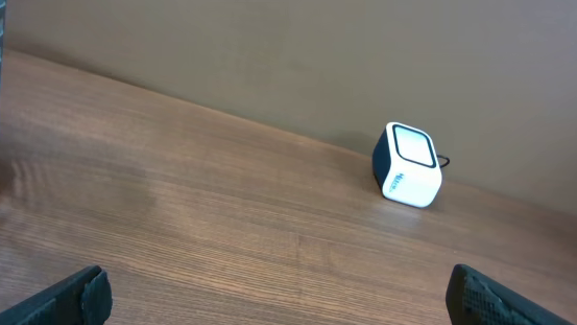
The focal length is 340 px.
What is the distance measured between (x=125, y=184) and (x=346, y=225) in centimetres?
27.0

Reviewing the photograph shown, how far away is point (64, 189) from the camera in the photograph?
32.7 centimetres

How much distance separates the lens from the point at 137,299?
0.849ft

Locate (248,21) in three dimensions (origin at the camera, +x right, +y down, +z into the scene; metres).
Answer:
(-0.064, -0.228, 0.546)

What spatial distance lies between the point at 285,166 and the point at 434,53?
322mm

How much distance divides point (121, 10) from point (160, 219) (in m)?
0.385

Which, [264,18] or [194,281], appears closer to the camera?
[194,281]

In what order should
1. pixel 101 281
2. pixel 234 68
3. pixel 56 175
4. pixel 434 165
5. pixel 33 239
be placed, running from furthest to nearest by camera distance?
pixel 234 68
pixel 434 165
pixel 56 175
pixel 33 239
pixel 101 281

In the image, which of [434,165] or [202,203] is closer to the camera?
[202,203]

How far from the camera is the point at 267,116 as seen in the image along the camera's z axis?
2.064 ft

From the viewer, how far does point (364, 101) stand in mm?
618

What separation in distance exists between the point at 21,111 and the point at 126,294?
30.6 centimetres

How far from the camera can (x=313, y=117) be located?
2.073 feet

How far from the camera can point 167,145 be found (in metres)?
0.454

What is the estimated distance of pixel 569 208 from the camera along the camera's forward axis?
748 mm

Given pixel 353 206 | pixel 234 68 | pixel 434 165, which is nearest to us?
pixel 353 206

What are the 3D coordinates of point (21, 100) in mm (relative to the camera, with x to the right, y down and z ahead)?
(-350, -81, 430)

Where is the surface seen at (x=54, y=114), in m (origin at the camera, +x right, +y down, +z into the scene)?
(-0.305, -0.063, 0.430)

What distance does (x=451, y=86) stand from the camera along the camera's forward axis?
0.606 meters

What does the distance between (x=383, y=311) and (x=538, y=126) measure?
1.765 ft

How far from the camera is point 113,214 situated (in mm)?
322

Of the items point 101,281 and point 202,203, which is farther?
point 202,203

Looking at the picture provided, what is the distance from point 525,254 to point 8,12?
0.907 m
